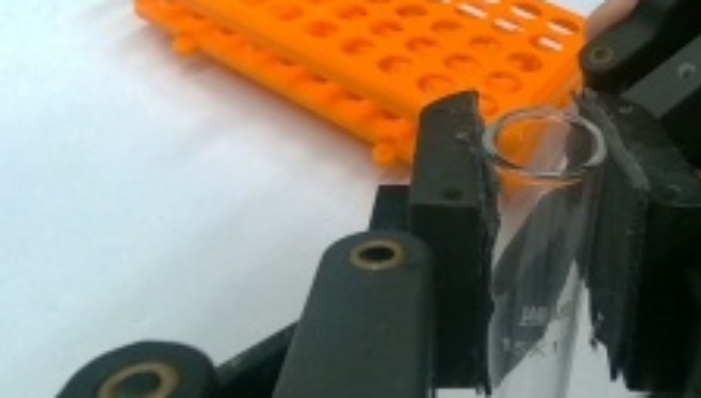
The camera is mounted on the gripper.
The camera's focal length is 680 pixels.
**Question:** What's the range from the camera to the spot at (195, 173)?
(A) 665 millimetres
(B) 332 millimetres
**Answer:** (B)

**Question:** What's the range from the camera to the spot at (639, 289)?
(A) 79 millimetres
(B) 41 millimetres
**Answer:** (A)

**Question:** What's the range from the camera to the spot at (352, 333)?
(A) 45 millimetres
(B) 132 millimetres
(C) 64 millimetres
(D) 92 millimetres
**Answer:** (C)

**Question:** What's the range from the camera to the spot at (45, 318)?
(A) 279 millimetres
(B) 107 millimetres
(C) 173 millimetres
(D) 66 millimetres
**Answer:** (A)

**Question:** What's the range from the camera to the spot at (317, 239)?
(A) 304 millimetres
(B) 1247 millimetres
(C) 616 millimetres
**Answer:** (A)

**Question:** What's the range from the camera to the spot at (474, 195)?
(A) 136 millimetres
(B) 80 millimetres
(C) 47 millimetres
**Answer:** (B)

